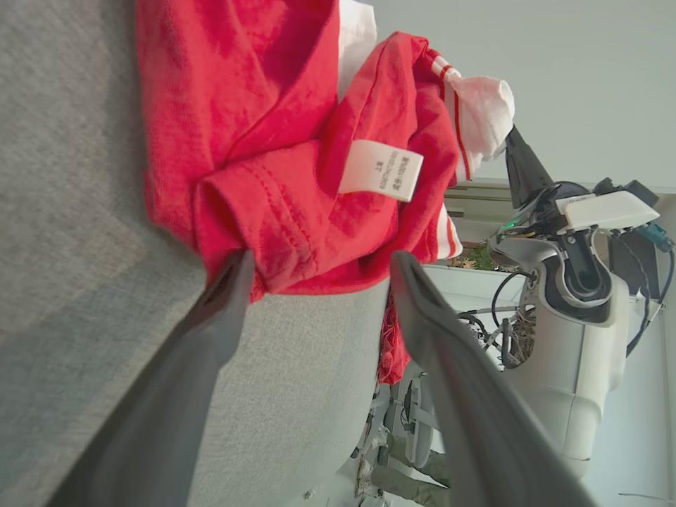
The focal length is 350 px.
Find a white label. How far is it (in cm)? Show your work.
Position in the image: (380, 170)
Edges: (345, 164), (416, 182)
Size in the image = sqrt((416 - 345)^2 + (182 - 164)^2) = 73 px
Real size ≈ 2.7 cm
Distance = focal length * real size / size in the image = 350 * 2.7 / 73 = 12.9 cm
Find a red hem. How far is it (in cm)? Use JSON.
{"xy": [281, 233], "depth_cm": 10.3}
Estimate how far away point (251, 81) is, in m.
0.093
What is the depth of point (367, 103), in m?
0.145
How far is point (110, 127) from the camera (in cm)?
8.1
